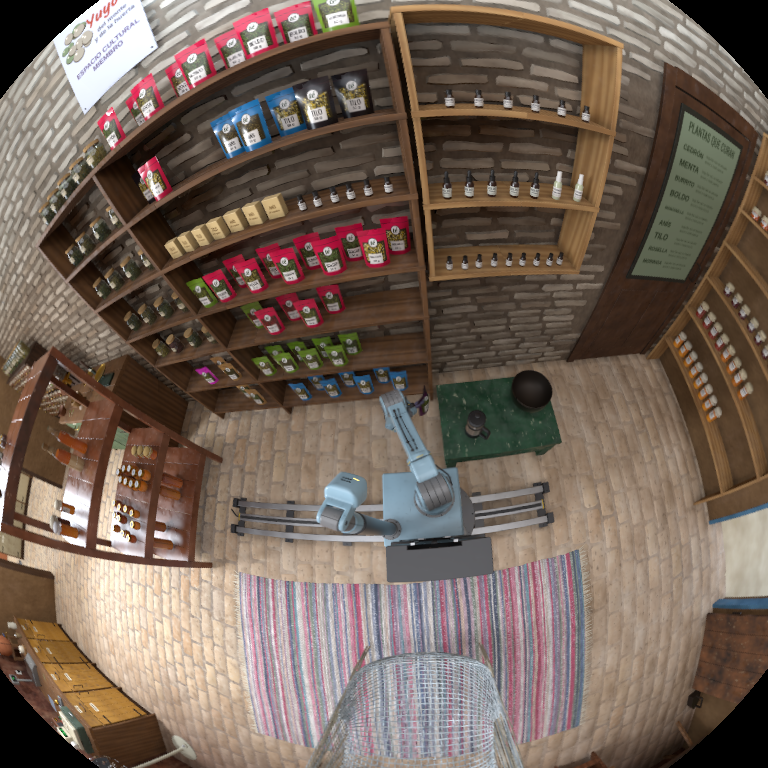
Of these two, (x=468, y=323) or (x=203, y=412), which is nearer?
(x=468, y=323)

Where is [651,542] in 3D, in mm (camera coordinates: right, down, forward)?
(1875, 1111, 1167)

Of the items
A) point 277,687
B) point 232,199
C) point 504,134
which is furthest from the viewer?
point 277,687

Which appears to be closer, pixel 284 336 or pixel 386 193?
pixel 386 193

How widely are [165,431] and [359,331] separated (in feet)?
4.79

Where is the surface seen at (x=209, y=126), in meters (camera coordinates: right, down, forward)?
(-0.644, -0.950, 0.614)

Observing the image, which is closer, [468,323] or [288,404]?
[468,323]

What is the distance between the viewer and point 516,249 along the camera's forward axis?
1.14 meters

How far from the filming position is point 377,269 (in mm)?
1080

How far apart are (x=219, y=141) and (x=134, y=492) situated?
2011mm

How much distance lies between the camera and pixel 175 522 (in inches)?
61.84

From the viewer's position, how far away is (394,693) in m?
1.04

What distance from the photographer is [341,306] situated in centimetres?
137.7

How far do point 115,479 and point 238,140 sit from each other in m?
3.56

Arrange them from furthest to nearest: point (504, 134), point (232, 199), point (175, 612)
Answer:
point (175, 612), point (232, 199), point (504, 134)

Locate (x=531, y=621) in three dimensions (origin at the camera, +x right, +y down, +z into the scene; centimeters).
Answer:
(89.4, 144.0, 116.1)

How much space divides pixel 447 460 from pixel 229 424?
1.83 meters

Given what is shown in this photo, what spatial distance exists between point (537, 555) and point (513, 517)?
30.8cm

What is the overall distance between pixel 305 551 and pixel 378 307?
1.59 m

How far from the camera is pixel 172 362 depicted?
1.51 meters

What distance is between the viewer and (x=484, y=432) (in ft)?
5.18

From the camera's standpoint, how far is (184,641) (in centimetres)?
126.7

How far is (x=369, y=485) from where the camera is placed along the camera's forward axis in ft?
5.96
